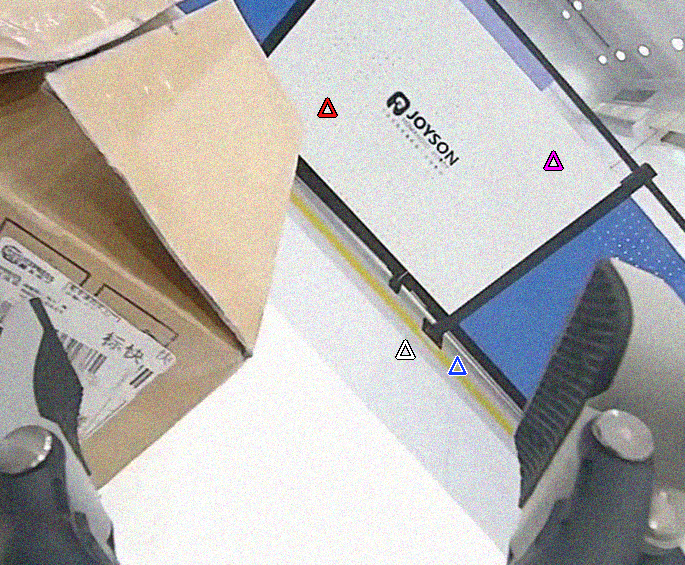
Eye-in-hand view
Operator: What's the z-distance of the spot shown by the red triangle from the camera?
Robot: About 2.41 m.
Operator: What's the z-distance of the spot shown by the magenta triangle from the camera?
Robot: About 2.23 m.
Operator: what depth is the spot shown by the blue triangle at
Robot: About 2.34 m.
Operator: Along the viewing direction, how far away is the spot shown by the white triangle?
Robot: About 2.09 m.
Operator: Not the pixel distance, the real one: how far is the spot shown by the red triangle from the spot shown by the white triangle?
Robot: About 1.14 m.
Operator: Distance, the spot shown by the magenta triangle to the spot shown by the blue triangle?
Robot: About 0.96 m.
